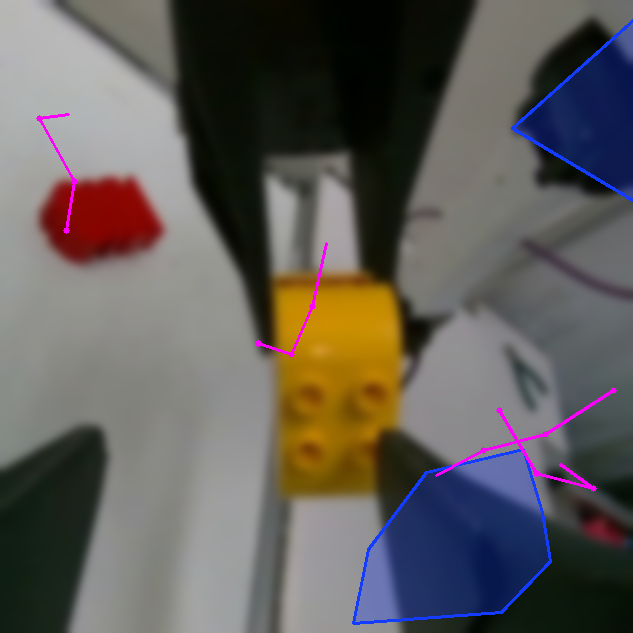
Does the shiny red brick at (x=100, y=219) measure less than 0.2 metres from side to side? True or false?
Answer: true
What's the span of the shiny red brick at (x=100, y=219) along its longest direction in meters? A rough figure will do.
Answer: 0.10
